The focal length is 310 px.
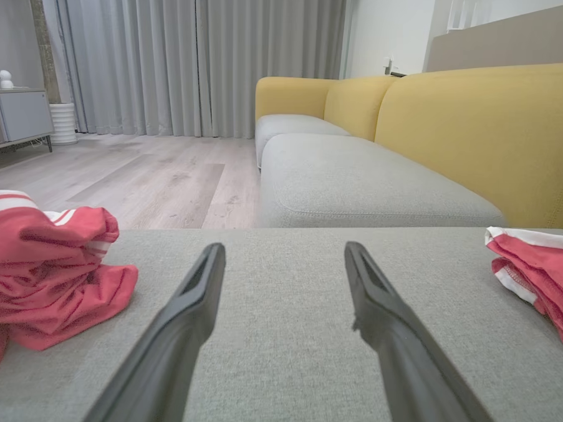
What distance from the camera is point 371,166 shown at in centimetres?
89.8

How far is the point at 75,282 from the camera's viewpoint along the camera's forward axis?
0.832ft

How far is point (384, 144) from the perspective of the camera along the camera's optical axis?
1.544m

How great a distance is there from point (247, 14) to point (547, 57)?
3032mm

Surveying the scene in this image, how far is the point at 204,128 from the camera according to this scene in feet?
11.916

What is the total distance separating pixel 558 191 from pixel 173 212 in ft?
4.518

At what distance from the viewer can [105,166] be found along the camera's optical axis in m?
2.203

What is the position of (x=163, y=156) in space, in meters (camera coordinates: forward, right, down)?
(2.563, -0.986, -0.451)

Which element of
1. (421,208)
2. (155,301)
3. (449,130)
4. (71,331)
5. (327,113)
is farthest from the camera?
(327,113)

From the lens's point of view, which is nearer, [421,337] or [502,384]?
[421,337]

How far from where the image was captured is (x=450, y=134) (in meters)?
1.019

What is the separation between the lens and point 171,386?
6.0 cm

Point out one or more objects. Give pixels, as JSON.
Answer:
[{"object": "white band", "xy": [559, 239]}]

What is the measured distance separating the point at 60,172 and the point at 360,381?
2369 millimetres

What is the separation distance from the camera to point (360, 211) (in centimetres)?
64.7

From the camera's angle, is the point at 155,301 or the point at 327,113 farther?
the point at 327,113

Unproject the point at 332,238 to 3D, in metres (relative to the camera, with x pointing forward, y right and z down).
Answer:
(0.424, 0.071, 0.039)

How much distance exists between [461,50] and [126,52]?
10.647 feet
